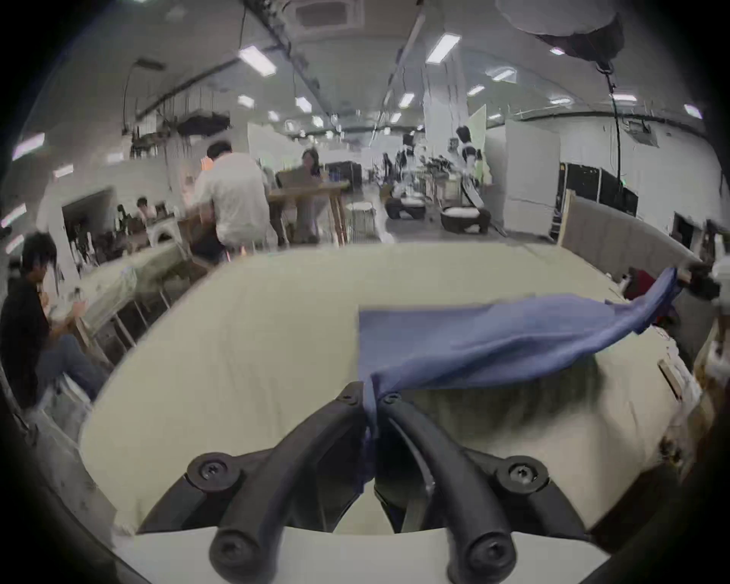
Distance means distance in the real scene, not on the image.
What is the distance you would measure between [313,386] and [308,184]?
1.945 meters

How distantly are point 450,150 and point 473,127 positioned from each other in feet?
6.548

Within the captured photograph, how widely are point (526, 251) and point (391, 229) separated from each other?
2.286 metres

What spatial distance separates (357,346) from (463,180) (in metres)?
2.965

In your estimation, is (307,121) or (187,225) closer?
(187,225)

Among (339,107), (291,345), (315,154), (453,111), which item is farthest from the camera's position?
(339,107)

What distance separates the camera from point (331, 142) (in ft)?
20.841

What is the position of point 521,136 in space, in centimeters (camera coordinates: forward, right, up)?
(196.4, 216.8, 217.3)

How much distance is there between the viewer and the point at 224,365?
1.267ft

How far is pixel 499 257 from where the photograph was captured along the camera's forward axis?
830 mm

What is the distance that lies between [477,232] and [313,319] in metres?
2.903

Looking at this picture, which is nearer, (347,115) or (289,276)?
(289,276)

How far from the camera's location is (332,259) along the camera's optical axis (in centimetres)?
86.5

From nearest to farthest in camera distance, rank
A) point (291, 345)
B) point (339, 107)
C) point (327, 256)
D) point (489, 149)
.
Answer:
point (291, 345), point (327, 256), point (489, 149), point (339, 107)

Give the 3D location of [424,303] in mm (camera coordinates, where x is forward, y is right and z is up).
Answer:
(564, 157, -29)

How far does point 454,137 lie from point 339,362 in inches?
239.94

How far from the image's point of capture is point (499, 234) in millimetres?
2759

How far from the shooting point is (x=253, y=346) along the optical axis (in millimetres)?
443

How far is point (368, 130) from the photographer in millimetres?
6028

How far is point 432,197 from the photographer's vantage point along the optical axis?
367.2 centimetres

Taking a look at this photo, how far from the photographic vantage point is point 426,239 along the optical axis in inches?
102.51

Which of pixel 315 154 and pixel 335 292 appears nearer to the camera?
pixel 335 292

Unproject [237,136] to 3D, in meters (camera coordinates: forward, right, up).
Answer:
(4.621, -3.823, 4.685)
